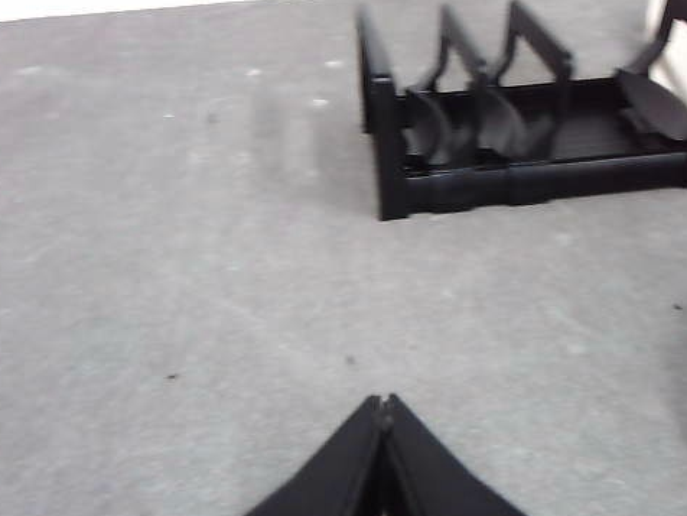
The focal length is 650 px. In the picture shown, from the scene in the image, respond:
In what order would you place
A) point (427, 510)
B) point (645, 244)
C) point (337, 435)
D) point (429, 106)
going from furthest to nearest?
point (429, 106) > point (645, 244) > point (337, 435) > point (427, 510)

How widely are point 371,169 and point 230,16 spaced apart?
332mm

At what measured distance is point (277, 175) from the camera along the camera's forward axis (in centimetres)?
40.1

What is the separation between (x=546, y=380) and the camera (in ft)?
0.84

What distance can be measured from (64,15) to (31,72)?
0.16 meters

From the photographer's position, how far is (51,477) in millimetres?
239

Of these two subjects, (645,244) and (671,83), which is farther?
(671,83)

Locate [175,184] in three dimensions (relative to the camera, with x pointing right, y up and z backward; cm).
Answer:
(-10.0, 4.4, -40.1)

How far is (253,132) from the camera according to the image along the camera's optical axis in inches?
17.74

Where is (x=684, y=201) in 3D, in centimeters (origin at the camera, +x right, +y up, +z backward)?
(18.5, 3.1, -34.8)

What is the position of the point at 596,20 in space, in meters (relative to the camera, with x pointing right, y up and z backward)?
(0.226, 0.211, -0.583)

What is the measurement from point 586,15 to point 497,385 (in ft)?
1.53

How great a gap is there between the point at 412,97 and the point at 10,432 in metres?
0.29

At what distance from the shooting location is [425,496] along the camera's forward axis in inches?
3.43

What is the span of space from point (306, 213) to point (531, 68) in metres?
0.25

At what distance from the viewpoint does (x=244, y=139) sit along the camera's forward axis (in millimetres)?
443

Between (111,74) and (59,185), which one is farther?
(111,74)

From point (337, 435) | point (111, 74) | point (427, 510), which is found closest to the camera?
point (427, 510)

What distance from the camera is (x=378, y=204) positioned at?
35.5cm

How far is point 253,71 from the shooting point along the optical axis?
0.54m

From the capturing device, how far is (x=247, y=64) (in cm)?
55.0

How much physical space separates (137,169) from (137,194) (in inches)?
1.17

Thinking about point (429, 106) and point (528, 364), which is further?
point (429, 106)
